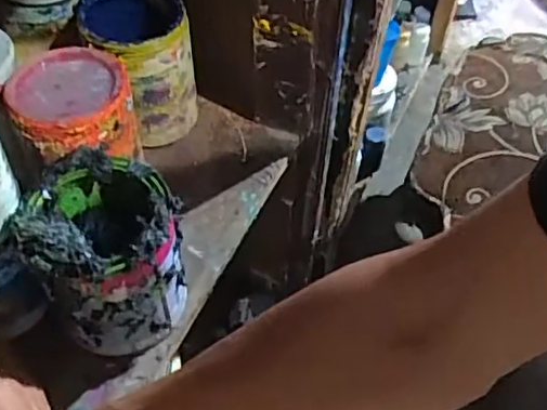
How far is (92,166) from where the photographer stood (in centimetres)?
47.1

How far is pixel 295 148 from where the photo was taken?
2.239 feet

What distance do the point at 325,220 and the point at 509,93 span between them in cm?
32.9

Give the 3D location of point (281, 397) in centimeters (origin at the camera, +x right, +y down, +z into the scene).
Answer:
(0.4, 9.5, 30.9)

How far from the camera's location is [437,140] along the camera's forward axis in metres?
0.871

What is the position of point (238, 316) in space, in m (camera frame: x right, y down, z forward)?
(-0.054, 0.172, 0.959)

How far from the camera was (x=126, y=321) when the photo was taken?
472mm

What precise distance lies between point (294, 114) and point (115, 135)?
208 mm

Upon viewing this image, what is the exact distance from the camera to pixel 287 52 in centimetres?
59.7

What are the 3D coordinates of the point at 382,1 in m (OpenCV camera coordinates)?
(0.107, -0.199, 0.605)

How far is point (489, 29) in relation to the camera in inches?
69.81

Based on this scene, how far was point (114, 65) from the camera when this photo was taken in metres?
0.528

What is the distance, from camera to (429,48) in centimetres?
152.7

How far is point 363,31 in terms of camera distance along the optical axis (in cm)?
64.1

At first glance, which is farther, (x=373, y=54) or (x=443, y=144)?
(x=443, y=144)

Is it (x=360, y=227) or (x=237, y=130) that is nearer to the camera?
(x=237, y=130)

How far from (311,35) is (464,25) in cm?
129.8

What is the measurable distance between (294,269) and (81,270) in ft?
1.841

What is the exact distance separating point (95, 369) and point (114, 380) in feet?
0.062

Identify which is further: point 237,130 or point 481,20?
point 481,20

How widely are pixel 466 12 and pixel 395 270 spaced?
66.66 inches

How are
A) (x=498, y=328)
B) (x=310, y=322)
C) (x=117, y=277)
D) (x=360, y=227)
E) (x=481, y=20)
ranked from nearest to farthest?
(x=498, y=328) < (x=310, y=322) < (x=117, y=277) < (x=360, y=227) < (x=481, y=20)

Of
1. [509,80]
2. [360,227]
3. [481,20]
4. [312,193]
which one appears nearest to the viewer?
[312,193]
